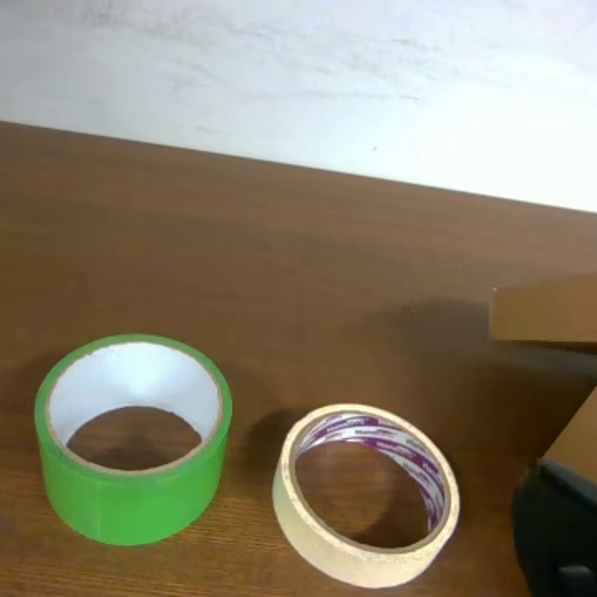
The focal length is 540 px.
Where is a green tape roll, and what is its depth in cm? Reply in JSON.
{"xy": [136, 481], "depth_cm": 21.6}
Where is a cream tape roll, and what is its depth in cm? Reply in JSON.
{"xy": [344, 556], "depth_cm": 23.4}
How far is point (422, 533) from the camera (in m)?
0.271
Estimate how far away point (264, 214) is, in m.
0.510
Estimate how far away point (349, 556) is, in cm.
23.3
